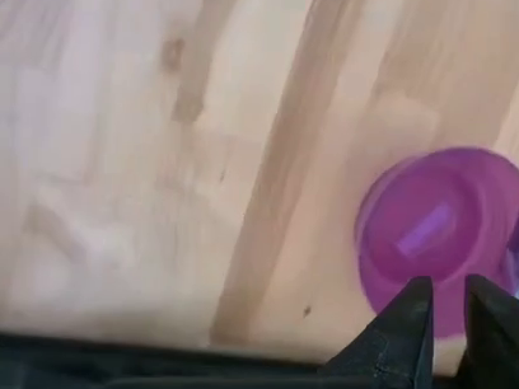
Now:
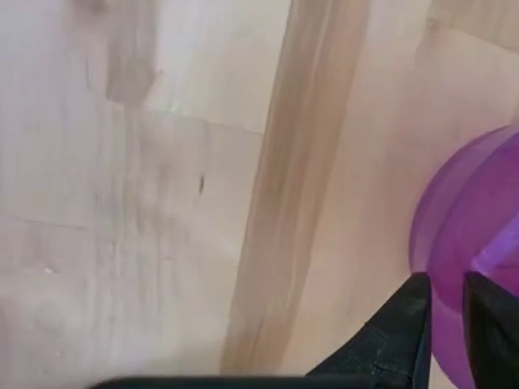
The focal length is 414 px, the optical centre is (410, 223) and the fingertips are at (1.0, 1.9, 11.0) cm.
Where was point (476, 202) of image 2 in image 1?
[401, 202]
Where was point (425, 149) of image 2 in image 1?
[370, 164]
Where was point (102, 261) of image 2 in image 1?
[153, 221]
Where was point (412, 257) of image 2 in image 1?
[355, 237]
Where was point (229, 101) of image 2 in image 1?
[245, 126]
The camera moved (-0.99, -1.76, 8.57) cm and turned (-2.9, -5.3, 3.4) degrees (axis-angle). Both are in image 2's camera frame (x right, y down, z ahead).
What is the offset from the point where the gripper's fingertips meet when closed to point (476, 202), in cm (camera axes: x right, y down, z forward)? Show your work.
Match in image 1: (401, 202)
Lens distortion: small
Without the rotation = (401, 202) rotated by (2.9, 5.3, -3.4) degrees = (438, 180)
Disparity in x = 438 − 476 = -38 px
Pixels from centre = 438 − 410 = 28 px
Depth = (focal length × move right − pixels from centre × move ahead) ÷ disparity = (414 × (-0.99) − 28 × 8.57) ÷ (-38) = (-409.86 − 239.96) ÷ (-38) = -649.82 ÷ (-38) = 17.1 cm
Right of the camera = (x − centre x) × depth ÷ focal length = (476 − 410) × 17.1 ÷ 414 = 2.7 cm
Down from the camera = (y − centre y) × depth ÷ focal length = (202 − 223) × 17.1 ÷ 414 = -0.9 cm
Offset = (right, down, depth) − fingertips = (2.7, -0.9, 17.1) − (1.0, 1.9, 11.0) = (1.7, -2.8, 6.1) cm
Would the fingertips close on that exact spot? no
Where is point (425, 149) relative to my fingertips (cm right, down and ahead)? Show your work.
Match in image 1: (370, 164)
Lens distortion: small
Without the rotation = (370, 164) rotated by (2.9, 5.3, -3.4) degrees = (404, 144)
Disparity in x = 404 − 425 = -21 px
Pixels from centre = 404 − 410 = -6 px
Depth = (focal length × move right − pixels from centre × move ahead) ÷ disparity = (414 × (-0.99) − (-6) × 8.57) ÷ (-21) = (-409.86 − (-51.42)) ÷ (-21) = -358.44 ÷ (-21) = 17.1 cm
Right of the camera = (x − centre x) × depth ÷ focal length = (425 − 410) × 17.1 ÷ 414 = 0.6 cm
Down from the camera = (y − centre y) × depth ÷ focal length = (149 − 223) × 17.1 ÷ 414 = -3.1 cm
Offset = (right, down, depth) − fingertips = (0.6, -3.1, 17.1) − (1.0, 1.9, 11.0) = (-0.4, -5.0, 6.1) cm
Would the fingertips close on that exact spot? no
